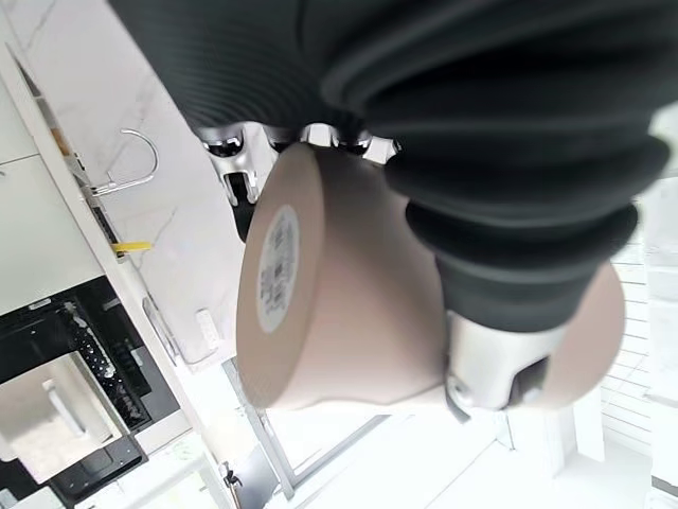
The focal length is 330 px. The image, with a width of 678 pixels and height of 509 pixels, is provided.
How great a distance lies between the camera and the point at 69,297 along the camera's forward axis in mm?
987

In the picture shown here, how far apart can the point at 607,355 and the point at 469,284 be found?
0.094 meters

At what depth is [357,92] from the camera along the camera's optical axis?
61 millimetres

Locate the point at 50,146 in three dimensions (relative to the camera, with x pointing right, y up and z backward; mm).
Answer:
(-811, 348, -912)

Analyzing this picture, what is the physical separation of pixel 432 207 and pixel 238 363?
4.08 inches

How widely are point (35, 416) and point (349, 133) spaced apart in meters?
1.081

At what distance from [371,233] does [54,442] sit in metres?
1.118

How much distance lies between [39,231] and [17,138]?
251 millimetres

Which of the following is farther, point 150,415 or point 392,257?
point 150,415

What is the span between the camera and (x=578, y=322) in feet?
0.374

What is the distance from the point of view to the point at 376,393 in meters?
0.096

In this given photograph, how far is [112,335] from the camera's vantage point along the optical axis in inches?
41.34

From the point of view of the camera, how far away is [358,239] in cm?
8.9

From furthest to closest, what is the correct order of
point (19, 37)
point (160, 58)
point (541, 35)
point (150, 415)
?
point (150, 415)
point (19, 37)
point (160, 58)
point (541, 35)

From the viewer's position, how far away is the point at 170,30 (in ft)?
0.208

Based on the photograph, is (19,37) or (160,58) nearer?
(160,58)

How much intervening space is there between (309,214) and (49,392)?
103.6 cm

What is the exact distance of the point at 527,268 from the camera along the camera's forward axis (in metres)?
0.059

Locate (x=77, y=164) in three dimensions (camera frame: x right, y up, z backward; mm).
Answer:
(-754, 306, -939)

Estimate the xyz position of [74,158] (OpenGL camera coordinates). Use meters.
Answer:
(-0.759, 0.322, -0.934)

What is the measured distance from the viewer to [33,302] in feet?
3.128

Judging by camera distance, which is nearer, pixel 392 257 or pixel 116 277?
pixel 392 257

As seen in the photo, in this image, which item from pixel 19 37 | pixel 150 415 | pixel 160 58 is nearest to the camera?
pixel 160 58
